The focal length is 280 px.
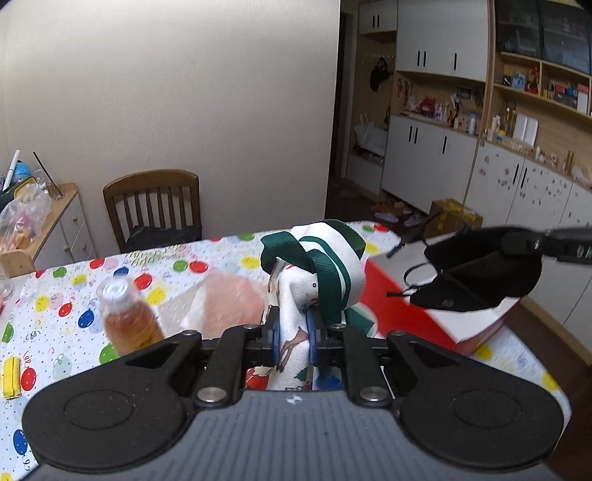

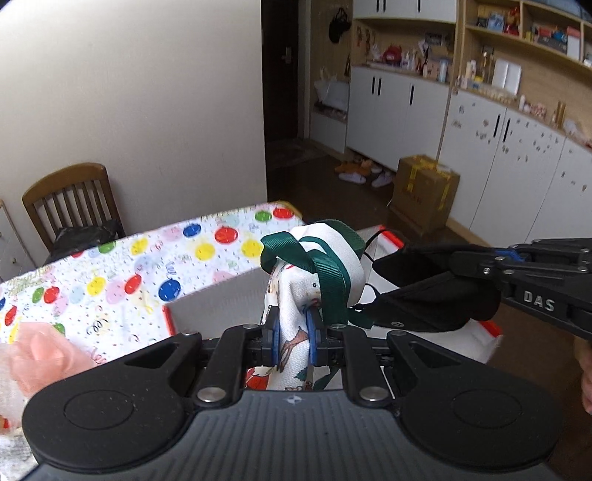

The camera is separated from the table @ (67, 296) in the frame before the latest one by 42.4 centimeters.
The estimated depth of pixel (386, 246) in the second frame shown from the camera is 33.2 centimeters.
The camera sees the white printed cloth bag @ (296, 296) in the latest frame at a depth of 13.5 centimeters.
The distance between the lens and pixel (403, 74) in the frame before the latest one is 208.3 centimeters.
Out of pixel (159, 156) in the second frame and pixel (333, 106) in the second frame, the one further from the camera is pixel (333, 106) in the second frame.
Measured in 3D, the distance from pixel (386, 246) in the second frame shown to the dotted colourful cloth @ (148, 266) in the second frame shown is 36.8 centimeters.
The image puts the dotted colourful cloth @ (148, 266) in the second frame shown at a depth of 41.7 centimeters.
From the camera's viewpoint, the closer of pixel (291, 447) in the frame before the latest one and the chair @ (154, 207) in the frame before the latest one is pixel (291, 447) in the frame before the latest one.
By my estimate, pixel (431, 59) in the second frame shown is 147.4 centimeters from the camera.
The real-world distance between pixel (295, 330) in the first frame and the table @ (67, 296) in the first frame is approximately 56.0 centimeters.
